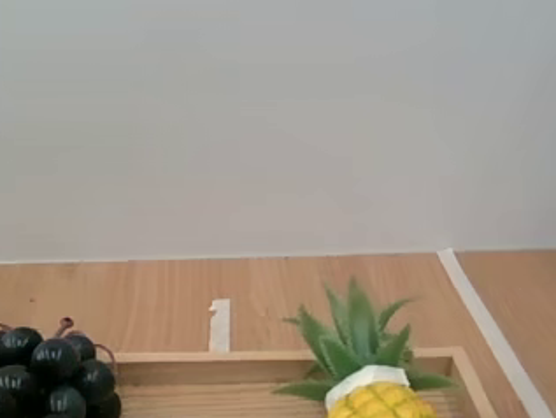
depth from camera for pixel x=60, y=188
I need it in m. 0.473 meters
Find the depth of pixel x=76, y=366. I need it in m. 0.292 meters
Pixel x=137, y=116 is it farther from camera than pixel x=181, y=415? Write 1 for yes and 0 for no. 1
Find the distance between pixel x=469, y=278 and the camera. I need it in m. 0.473 meters
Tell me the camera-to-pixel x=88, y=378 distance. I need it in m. 0.297 meters
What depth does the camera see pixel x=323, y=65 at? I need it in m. 0.447 meters
